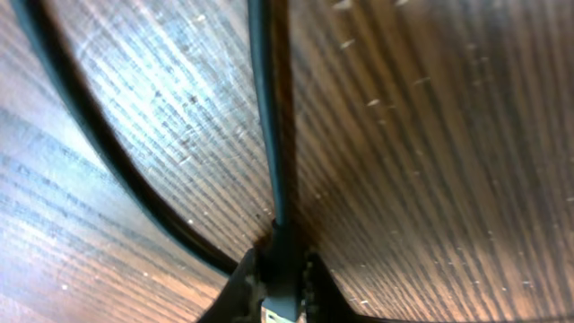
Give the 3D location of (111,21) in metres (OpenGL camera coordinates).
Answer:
(-0.036, 0.028, -0.058)

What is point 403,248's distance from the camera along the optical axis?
87 millimetres

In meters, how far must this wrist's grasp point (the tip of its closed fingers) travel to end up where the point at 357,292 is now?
0.030

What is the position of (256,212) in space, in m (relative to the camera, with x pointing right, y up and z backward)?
(-0.009, -0.015, -0.085)

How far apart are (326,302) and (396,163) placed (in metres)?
0.036

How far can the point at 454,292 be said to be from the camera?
0.097 meters

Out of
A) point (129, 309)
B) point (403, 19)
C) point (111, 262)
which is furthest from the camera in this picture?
point (129, 309)

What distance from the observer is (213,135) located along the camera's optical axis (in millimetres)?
71

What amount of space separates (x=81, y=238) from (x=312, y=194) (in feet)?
0.280

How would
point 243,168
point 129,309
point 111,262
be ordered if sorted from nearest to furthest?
point 243,168, point 111,262, point 129,309

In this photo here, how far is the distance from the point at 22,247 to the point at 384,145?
13.5 cm

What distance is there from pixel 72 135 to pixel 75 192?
0.022 metres

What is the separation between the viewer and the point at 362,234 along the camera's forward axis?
0.085 metres

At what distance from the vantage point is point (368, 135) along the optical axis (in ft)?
0.218

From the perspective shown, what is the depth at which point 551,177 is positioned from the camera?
6.8 centimetres

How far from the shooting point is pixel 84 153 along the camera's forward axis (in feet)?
0.260

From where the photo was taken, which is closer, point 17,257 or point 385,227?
point 385,227

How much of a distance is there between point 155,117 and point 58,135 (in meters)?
0.030

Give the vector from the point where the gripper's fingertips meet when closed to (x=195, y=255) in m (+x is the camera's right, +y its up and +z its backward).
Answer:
(-0.030, 0.002, -0.004)

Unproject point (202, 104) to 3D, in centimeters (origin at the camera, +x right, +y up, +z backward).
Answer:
(-2.0, 1.3, -6.7)

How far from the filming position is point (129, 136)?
0.244ft

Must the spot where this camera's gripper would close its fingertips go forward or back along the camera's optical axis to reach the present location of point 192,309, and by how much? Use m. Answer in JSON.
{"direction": "forward", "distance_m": 0.028}

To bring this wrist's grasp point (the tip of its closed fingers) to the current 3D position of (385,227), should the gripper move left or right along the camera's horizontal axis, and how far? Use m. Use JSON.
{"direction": "right", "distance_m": 0.029}

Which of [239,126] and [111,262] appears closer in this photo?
[239,126]

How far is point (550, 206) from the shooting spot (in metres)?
0.073

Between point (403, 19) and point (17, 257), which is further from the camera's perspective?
point (17, 257)

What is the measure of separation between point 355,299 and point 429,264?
31 millimetres
